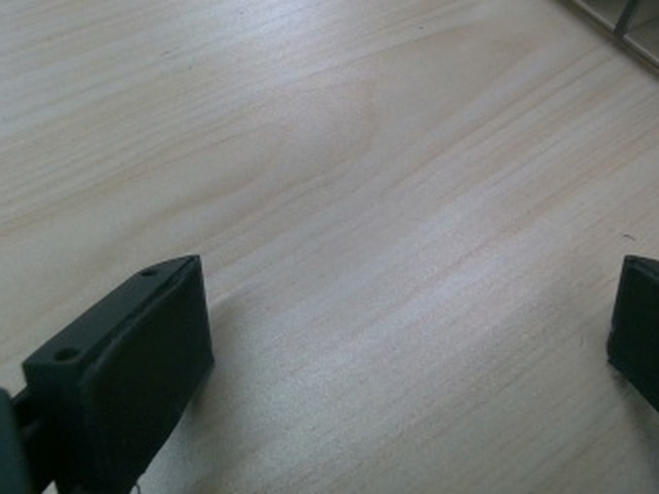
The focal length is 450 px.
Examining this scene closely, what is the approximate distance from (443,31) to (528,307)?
0.10 m

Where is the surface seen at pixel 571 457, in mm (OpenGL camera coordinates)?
(48, -42, -85)

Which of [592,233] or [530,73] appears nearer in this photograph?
[592,233]

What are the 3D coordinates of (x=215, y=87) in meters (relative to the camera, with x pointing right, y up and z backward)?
(-0.035, 0.049, -0.140)

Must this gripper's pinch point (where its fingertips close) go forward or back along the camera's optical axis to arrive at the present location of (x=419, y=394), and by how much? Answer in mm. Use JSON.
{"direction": "back", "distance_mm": 19}

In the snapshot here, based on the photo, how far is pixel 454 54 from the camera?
0.460ft

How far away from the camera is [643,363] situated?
2.94 inches

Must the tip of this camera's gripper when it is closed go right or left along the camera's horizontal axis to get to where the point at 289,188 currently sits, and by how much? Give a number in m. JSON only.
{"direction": "left", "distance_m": 0.029}

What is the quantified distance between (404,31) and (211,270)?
0.330 ft

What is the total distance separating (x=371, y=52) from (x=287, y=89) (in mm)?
30

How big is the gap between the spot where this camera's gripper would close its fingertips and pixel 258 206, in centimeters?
4.1

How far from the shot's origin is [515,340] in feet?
0.32

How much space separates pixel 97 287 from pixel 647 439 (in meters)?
0.13

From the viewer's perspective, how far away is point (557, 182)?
115 millimetres

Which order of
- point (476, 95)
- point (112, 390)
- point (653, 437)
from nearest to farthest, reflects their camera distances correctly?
point (112, 390), point (653, 437), point (476, 95)

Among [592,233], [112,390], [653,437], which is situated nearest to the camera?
[112,390]

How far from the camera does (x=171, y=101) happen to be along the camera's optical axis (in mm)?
138

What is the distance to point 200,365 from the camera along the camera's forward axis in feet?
0.30

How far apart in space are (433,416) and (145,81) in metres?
0.13

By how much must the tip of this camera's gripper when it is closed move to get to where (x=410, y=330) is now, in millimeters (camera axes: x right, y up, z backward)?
(0, -11, 13)

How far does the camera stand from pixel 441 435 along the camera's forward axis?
0.09 m

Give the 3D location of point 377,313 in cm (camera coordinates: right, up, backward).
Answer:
(1.1, -1.5, -10.2)

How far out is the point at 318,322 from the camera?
10.2 cm

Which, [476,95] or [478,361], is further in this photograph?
[476,95]

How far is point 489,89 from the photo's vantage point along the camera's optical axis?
13.2cm

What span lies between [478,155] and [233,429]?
0.301 ft
